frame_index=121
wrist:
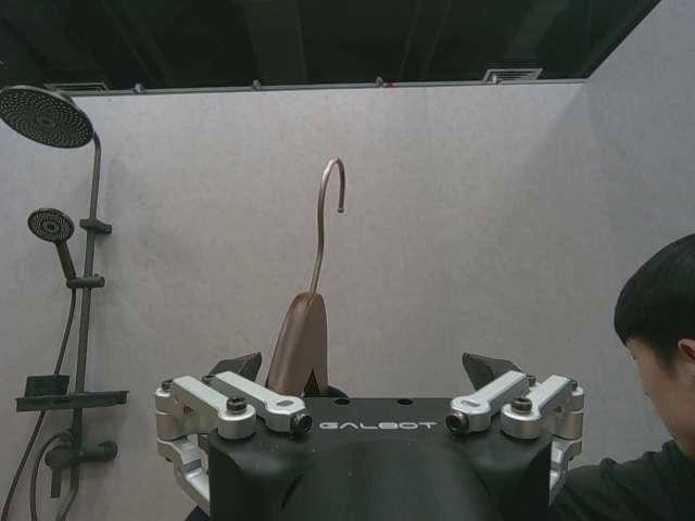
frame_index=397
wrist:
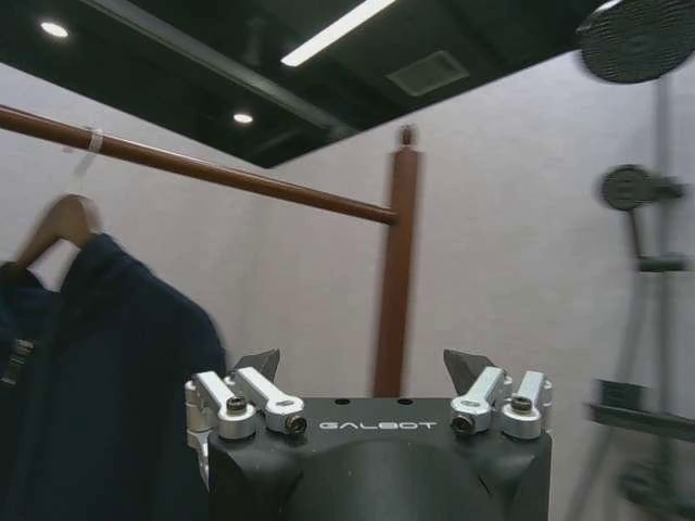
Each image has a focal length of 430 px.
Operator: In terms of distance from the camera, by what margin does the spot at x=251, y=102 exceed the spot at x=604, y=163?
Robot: 3.87m
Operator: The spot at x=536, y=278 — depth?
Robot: 1.30m
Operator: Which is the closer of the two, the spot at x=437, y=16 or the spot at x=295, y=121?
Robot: The spot at x=437, y=16
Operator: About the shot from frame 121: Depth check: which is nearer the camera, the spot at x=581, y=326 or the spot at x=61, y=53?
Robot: The spot at x=581, y=326
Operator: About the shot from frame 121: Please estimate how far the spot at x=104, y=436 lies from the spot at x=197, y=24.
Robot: 3.67m
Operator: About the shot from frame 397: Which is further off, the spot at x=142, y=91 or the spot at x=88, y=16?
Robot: The spot at x=142, y=91
